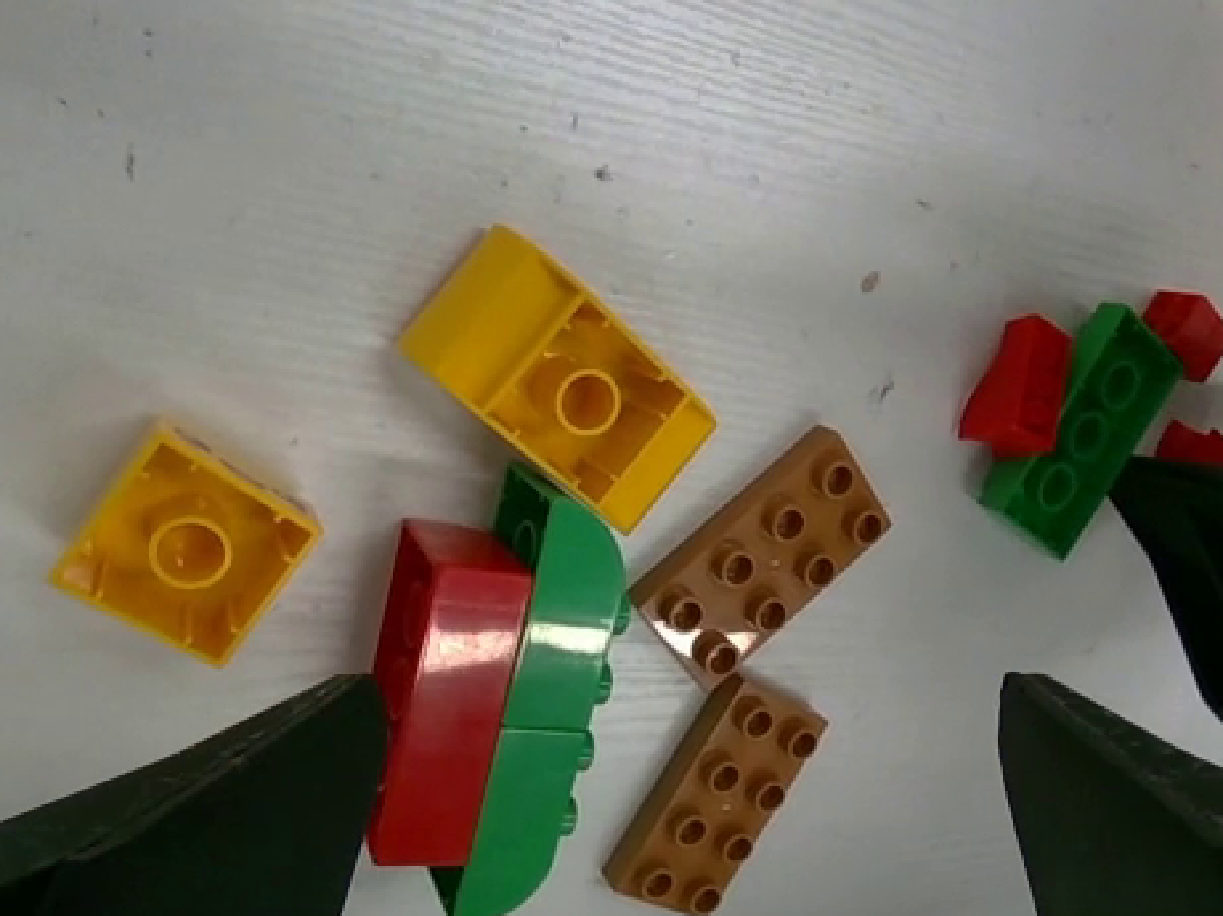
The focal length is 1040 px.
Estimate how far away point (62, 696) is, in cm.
19.6
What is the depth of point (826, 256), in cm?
23.9
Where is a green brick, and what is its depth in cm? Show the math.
Pixel: (1126, 370)
Edge pixels: (1019, 526), (1147, 330)
Size in the image = √((1147 − 1019)² + (526 − 330)²) = 234 px
True size ≈ 6.2 cm
Distance = focal length × true size / size in the image = 1040 × 6.2 / 234 = 27.6 cm
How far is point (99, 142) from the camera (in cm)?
17.1
